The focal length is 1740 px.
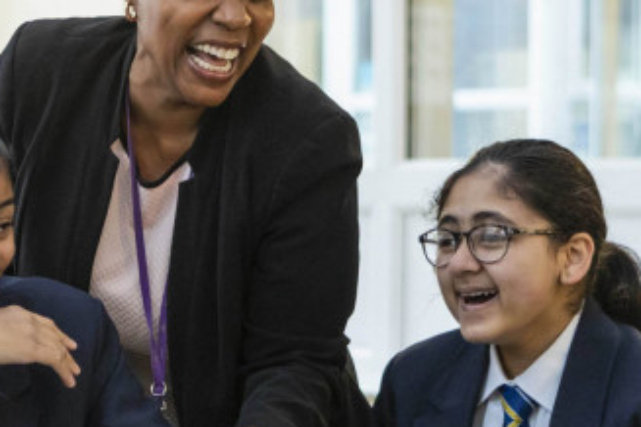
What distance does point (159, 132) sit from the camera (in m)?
3.17

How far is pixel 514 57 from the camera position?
18.6ft

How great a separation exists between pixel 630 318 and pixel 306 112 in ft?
2.24

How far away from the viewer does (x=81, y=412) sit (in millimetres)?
2618

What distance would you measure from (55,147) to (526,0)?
2803 mm

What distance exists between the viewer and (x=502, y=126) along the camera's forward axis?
5694mm

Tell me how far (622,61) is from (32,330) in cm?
337

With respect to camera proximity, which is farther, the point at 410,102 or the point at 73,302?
the point at 410,102

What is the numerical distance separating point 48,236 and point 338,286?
0.53m

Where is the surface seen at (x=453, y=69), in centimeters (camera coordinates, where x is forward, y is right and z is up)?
(576, 44, 47)

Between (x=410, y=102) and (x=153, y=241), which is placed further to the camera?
(x=410, y=102)

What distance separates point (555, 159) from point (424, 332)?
2722 millimetres

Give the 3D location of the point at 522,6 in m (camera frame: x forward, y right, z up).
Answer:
(5.65, 0.65, 0.66)

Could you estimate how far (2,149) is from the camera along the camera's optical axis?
2679mm

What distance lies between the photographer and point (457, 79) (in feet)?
18.9

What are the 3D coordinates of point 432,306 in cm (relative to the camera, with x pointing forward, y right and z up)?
(562, 36, -30)

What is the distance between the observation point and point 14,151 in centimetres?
319

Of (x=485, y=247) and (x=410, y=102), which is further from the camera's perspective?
(x=410, y=102)

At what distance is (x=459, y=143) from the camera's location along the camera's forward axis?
225 inches

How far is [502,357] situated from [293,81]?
2.20 ft

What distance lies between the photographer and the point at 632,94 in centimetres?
541
